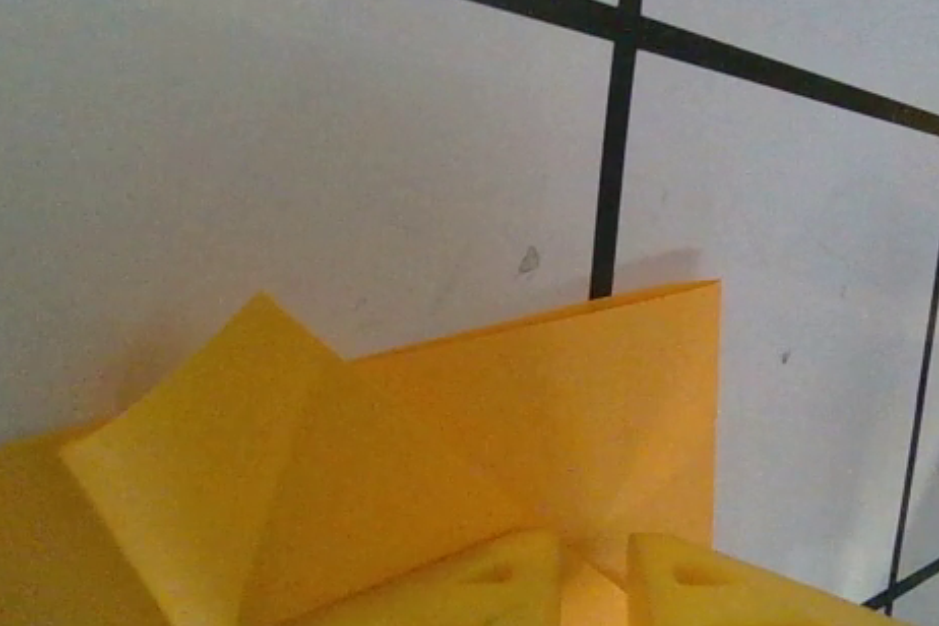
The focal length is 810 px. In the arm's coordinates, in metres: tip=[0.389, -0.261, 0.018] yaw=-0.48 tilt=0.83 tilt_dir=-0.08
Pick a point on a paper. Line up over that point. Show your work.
Paper: at (484, 435)
Spot straight below the gripper: (575, 561)
Offset right in the image ≈ -0.012 m
Offset up in the image ≈ 0.019 m
Image right, in the arm's axes = (cos(yaw), sin(yaw)) = (cos(-0.48), sin(-0.48)) = (0.887, -0.462)
Image up, in the arm's axes = (-sin(yaw), cos(yaw)) = (0.462, 0.887)
Move = offset right × image right + offset up × image up = -0.012 × (0.887, -0.462) + 0.019 × (0.462, 0.887) = (-0.002, 0.022) m
Goal = tip + move = (0.389, -0.261) + (-0.002, 0.022) = (0.387, -0.239) m
Length of the move = √((-0.002)² + 0.022²) = 0.022 m
Lined up to begin with (within 0.02 m)? 0.022 ≥ 0.02, so no
